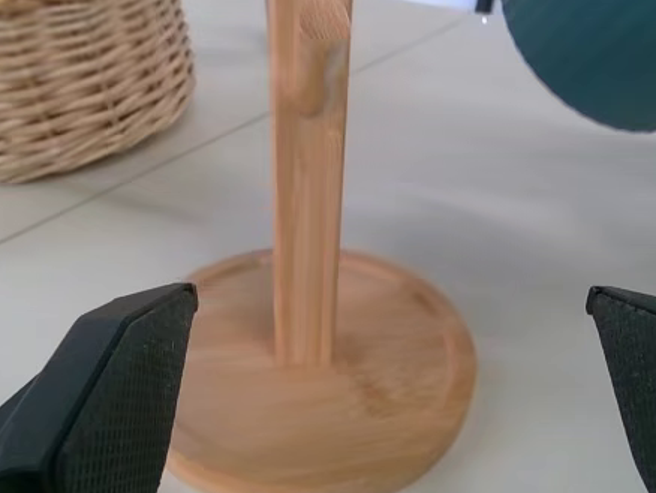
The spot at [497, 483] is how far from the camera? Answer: 7.2 in
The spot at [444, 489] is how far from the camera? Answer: 7.2 in
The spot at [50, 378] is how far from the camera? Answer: 2.6 in
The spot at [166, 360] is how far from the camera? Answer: 3.5 in
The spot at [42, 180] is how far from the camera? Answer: 13.1 in
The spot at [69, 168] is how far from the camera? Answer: 13.1 in
